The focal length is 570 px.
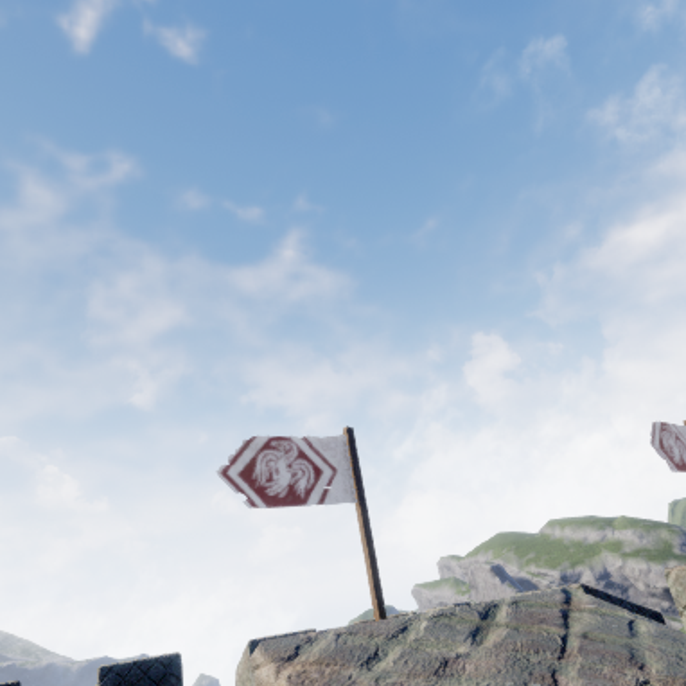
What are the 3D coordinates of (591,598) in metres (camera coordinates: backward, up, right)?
(-2.19, -0.99, 0.93)

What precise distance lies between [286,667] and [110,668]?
9.72 meters

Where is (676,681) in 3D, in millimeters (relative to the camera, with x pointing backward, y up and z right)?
(-1568, -933, 897)

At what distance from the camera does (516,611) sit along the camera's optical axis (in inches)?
80.7

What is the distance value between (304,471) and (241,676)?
3953 millimetres

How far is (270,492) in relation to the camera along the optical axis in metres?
11.0

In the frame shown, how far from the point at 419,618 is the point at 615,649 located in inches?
23.8

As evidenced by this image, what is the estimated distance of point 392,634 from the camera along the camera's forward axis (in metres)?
1.83

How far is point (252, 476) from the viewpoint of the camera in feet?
36.0

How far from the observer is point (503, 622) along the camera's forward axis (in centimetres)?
195

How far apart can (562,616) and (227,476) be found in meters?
9.38

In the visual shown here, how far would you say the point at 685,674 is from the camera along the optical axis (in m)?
1.61

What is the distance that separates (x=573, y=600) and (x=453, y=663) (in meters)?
0.75

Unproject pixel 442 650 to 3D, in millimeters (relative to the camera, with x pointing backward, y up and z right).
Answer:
(-1725, -947, 295)

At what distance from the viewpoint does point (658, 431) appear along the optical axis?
1576 centimetres

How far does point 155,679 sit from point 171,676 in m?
0.27

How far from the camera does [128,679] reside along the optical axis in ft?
30.7

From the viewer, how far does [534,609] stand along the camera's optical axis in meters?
2.07
